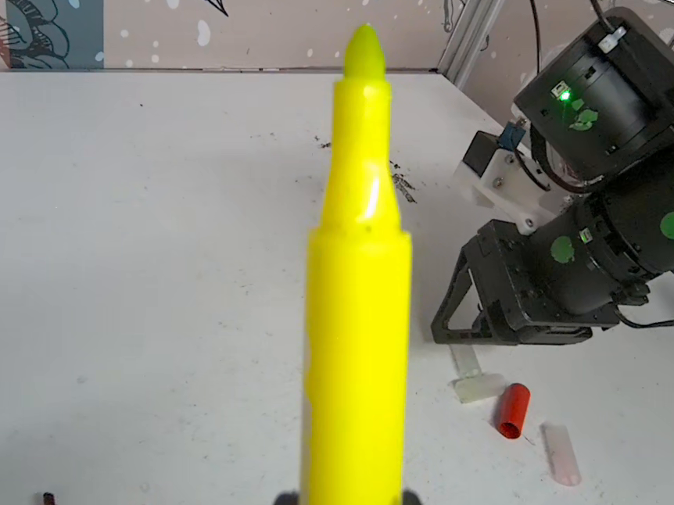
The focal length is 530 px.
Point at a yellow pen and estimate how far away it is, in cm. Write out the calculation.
Location: (359, 243)
Endpoints: (305, 359), (405, 362)
Size in the image = sqrt((405 - 305)^2 + (362 - 359)^2) = 100 px
Real size ≈ 1.3 cm
Depth = focal length * real size / size in the image = 530 * 1.3 / 100 = 6.9 cm
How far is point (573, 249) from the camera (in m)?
0.306
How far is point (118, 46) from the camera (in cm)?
57.3
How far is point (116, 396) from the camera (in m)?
0.300
